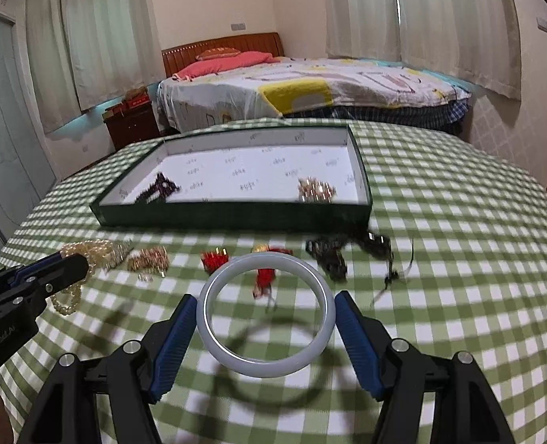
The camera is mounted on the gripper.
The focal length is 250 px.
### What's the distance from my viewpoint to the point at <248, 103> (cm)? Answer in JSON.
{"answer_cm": 58.9}

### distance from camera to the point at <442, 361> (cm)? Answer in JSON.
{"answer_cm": 6.3}

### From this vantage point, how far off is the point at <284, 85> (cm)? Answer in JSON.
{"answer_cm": 57.5}

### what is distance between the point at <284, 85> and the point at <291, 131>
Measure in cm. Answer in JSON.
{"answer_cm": 30.3}

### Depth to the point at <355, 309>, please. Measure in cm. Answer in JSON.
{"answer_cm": 9.7}

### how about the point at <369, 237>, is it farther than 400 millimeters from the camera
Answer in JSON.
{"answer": false}

